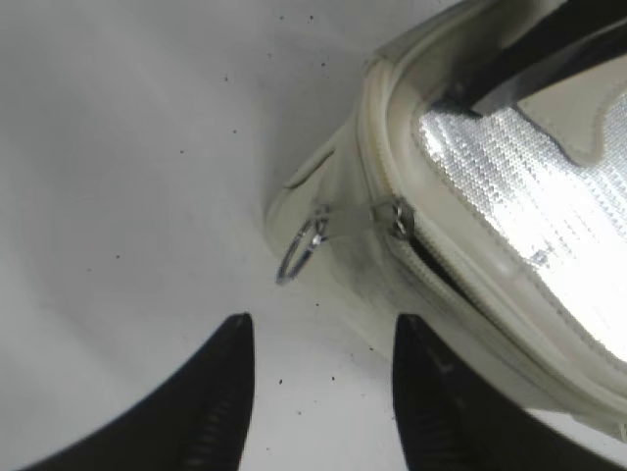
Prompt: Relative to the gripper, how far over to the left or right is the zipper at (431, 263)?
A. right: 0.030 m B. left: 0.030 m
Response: A

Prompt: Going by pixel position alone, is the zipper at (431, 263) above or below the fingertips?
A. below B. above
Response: B

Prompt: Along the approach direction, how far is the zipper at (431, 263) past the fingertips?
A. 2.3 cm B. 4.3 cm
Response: A

